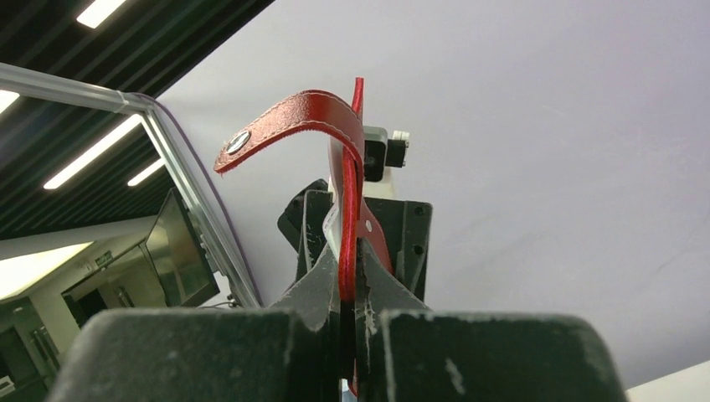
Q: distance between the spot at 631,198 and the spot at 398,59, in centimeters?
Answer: 46.5
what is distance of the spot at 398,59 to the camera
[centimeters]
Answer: 66.5
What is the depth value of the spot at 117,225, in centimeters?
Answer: 448.7
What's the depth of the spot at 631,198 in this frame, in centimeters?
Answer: 59.8
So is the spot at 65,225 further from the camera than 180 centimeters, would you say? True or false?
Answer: True.
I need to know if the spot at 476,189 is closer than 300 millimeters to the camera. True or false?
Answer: False.
